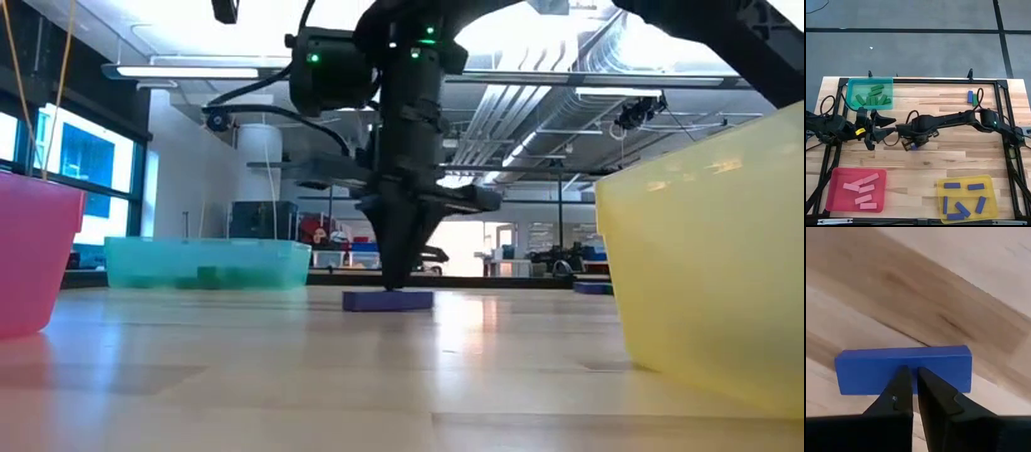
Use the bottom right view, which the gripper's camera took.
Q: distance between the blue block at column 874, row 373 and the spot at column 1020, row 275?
9.4 cm

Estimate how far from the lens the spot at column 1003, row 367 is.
12.7 cm

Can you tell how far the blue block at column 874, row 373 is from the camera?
11.4 cm

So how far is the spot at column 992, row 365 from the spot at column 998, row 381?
1.2 cm

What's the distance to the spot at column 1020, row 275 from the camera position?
11.0 cm

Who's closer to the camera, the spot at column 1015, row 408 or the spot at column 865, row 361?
The spot at column 865, row 361

